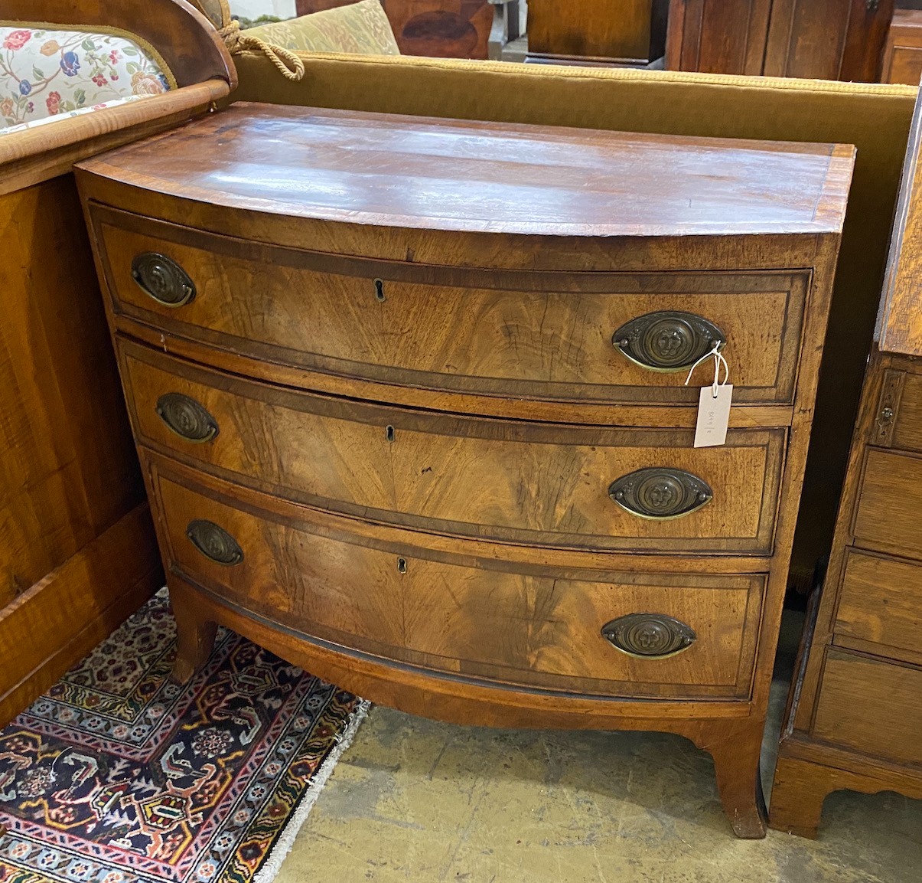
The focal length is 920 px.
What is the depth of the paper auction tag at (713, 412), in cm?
99.2
